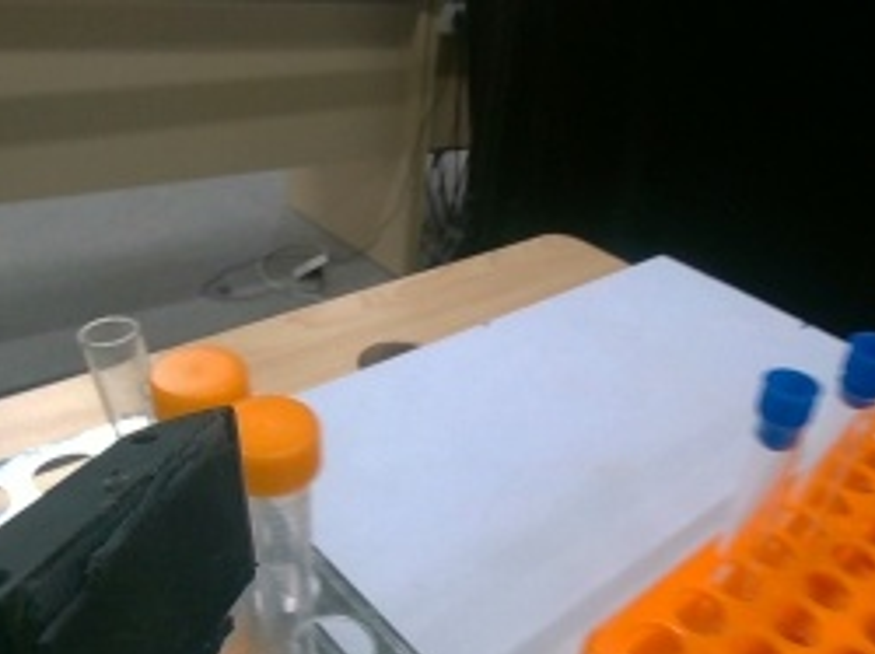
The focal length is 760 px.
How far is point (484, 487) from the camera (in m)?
0.34
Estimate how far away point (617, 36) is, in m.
1.30
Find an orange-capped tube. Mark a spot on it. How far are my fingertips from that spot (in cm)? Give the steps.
Where the fingertips would meet: at (609, 433), depth ≈ 11.2 cm
Orange-capped tube: at (201, 372), depth ≈ 16.7 cm
Ahead = object depth - fingertip depth = 16.7 - 11.2 = 5.5 cm
Right of the fingertips ≈ -8.5 cm
Down from the fingertips ≈ -1.2 cm
Straight-line distance = √(ahead² + right² + down²) = √(5.5² + (-8.5)² + (-1.2)²) = 10.2 cm
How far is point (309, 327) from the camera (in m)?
0.47
